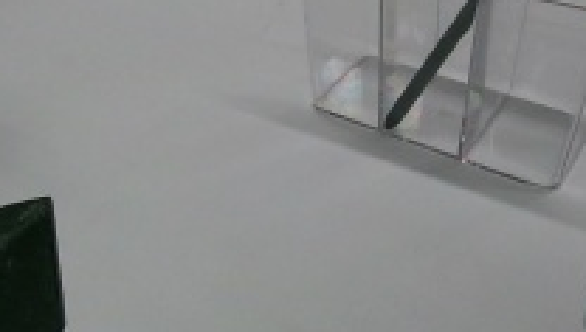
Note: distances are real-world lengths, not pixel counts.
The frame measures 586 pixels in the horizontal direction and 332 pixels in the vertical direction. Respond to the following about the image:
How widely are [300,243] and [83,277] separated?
92 millimetres

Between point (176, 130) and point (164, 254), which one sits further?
point (176, 130)

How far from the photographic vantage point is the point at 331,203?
272 millimetres

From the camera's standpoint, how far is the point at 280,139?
30.8 centimetres

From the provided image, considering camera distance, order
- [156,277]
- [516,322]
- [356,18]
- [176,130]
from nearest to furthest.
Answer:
[516,322]
[156,277]
[356,18]
[176,130]

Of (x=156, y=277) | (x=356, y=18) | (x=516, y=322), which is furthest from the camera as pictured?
(x=356, y=18)

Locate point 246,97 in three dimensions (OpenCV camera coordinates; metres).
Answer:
(-0.026, -0.038, 0.337)

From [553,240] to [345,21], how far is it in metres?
0.127

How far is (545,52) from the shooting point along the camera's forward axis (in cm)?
22.7

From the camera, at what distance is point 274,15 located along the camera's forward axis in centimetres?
40.5

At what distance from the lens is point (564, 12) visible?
0.214m

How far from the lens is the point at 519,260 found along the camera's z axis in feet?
0.786

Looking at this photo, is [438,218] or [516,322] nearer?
[516,322]

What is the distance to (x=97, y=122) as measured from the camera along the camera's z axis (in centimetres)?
33.3

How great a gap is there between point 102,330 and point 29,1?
12.64 inches

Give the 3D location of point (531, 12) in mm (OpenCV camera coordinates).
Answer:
(84, -54, 221)

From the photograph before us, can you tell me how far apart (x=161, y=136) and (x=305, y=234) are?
104 mm

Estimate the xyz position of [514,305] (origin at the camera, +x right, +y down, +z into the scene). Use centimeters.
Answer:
(8.0, 5.1, 22.5)

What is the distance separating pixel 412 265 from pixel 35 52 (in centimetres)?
29.1

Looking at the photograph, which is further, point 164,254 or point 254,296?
point 164,254

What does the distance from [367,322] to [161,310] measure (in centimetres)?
7.9

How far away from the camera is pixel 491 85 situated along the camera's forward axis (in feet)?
0.818

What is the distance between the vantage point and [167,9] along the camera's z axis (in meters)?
0.424
